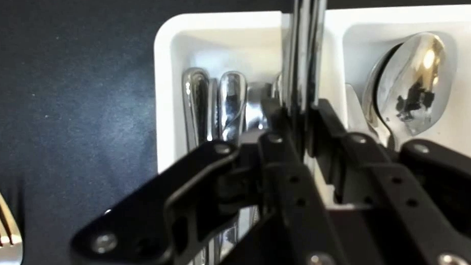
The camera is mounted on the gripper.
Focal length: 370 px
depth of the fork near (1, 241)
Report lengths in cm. It's about 22.8 cm away.
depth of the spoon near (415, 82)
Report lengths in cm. It's about 21.1 cm away.
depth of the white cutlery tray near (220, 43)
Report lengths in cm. It's about 22.4 cm away.
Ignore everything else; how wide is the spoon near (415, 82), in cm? That'd be about 5.6 cm.
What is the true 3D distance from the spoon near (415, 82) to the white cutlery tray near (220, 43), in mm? It's about 114 mm.
